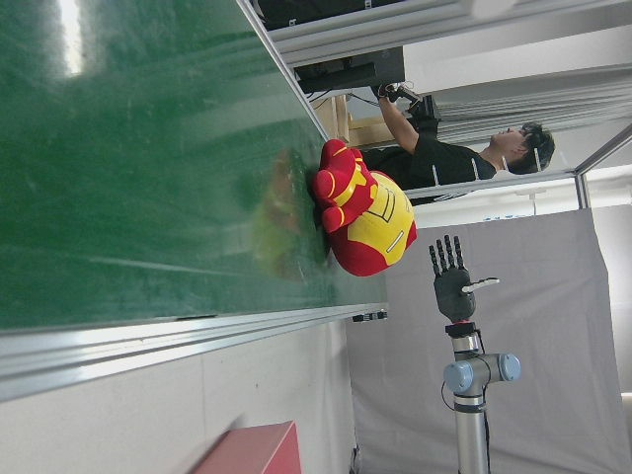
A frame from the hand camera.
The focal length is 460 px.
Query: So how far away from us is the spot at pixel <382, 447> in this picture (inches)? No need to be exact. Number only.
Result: 68
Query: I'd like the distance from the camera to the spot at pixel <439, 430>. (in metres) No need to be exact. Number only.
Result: 1.68
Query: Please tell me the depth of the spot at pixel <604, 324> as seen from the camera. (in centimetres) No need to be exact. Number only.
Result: 159
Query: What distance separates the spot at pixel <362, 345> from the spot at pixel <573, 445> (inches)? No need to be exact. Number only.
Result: 31
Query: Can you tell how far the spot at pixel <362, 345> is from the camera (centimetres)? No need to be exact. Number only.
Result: 179
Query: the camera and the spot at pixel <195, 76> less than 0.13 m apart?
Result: no
